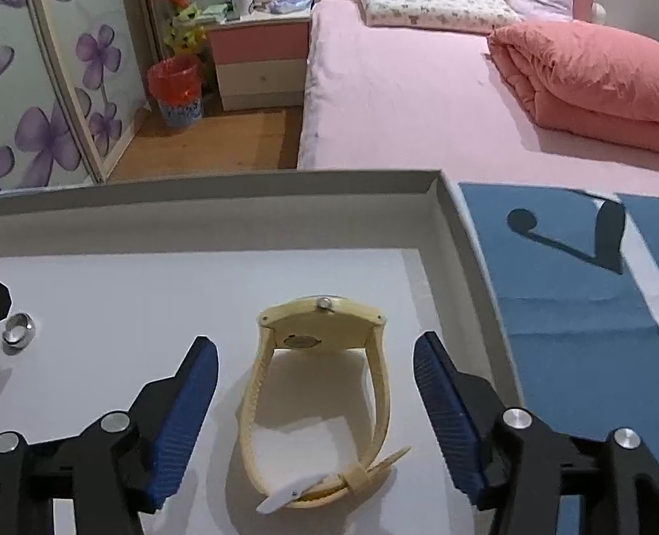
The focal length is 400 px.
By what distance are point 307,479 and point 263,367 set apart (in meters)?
0.045

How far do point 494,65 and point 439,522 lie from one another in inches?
52.81

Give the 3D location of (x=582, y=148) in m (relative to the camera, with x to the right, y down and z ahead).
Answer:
(0.641, -0.287, 0.827)

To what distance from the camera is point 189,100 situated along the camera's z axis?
1612 millimetres

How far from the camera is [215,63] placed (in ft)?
5.208

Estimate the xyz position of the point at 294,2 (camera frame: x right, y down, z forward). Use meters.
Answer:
(-0.150, -1.174, 1.490)

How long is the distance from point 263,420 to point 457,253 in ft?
0.375

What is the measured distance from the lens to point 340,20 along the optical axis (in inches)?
54.25

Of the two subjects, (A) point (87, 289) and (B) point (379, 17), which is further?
(B) point (379, 17)

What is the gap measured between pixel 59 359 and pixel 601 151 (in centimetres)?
111.2

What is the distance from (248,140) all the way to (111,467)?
1680mm

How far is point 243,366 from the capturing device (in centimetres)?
16.6

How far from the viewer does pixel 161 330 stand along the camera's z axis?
6.99 inches

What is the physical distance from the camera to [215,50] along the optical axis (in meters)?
1.537

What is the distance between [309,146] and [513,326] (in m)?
0.723

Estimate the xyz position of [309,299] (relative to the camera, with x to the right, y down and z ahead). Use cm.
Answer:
(-0.7, 1.1, 14.1)

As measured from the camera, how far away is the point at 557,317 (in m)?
0.179

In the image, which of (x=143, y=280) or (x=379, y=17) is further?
(x=379, y=17)

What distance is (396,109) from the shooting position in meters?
0.914

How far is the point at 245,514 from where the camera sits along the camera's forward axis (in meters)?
0.124

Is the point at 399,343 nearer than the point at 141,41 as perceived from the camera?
Yes

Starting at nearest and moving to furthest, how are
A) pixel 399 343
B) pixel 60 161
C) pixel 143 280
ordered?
pixel 399 343, pixel 143 280, pixel 60 161

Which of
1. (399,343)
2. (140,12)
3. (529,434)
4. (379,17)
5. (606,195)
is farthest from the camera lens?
(140,12)
